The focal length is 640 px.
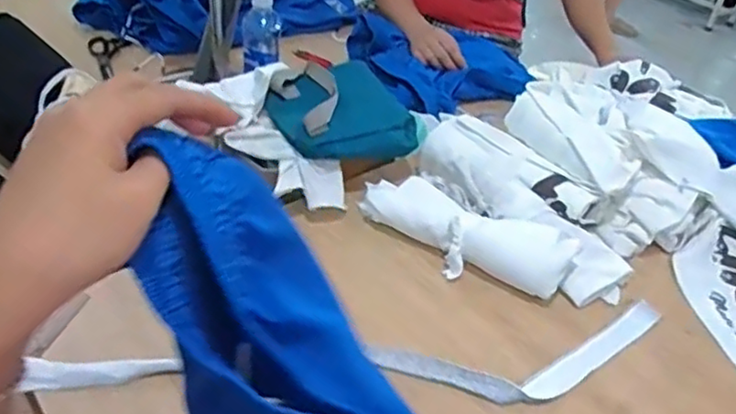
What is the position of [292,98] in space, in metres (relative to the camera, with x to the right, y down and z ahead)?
(-0.109, -0.157, 0.928)

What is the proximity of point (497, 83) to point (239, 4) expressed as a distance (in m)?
0.49

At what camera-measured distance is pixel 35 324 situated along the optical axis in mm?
267

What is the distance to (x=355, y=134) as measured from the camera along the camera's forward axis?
2.809 feet

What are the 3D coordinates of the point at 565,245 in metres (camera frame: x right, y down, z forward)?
(0.232, 0.046, 0.756)

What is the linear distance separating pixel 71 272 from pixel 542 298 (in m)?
0.59

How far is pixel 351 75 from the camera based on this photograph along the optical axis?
94.9cm

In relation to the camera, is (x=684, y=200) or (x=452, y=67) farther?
(x=452, y=67)

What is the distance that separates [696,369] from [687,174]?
0.879 ft

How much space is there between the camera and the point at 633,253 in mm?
834

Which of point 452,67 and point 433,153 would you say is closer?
point 433,153

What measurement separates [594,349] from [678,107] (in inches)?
19.22

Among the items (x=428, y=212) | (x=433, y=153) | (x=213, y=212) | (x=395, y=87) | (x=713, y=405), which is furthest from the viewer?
(x=395, y=87)

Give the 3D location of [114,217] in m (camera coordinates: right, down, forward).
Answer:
(-0.110, 0.005, 0.279)

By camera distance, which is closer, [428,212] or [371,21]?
[428,212]

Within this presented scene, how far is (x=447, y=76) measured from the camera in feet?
3.87

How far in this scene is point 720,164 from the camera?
87.7cm

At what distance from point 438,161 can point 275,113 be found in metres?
0.24

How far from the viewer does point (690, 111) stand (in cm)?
101.7

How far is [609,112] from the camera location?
91.6cm

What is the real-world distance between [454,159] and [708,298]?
35.8cm

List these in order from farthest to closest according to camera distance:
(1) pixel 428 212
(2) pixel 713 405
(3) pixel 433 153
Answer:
(3) pixel 433 153 > (1) pixel 428 212 > (2) pixel 713 405

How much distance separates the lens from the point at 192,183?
0.32 m
